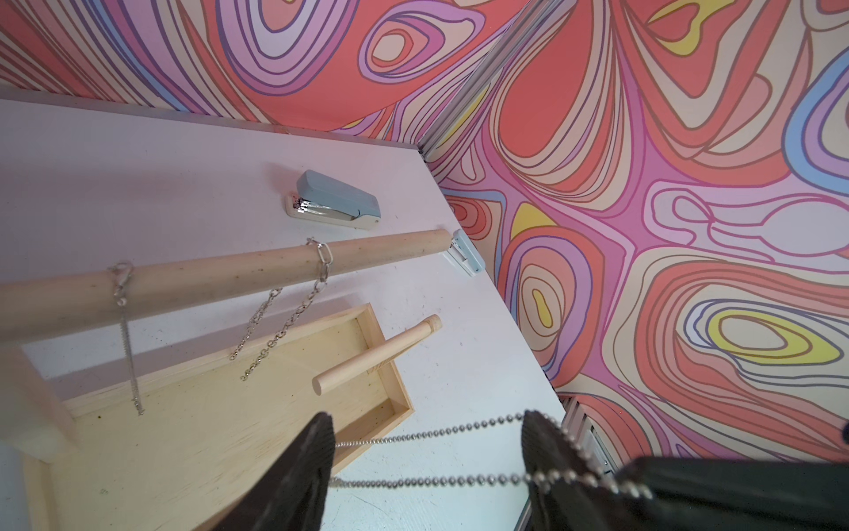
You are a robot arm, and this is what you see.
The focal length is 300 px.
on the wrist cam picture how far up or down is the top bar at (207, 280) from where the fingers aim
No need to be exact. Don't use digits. Three centimetres up.
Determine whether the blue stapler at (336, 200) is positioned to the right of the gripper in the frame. No.
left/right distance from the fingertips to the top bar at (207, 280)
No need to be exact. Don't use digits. Nine centimetres to the left.
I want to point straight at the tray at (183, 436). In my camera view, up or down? Down.
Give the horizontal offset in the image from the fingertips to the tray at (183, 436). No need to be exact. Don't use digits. Twenty-two centimetres to the left.
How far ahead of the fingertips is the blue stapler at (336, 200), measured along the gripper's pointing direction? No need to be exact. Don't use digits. Thirty-eight centimetres.
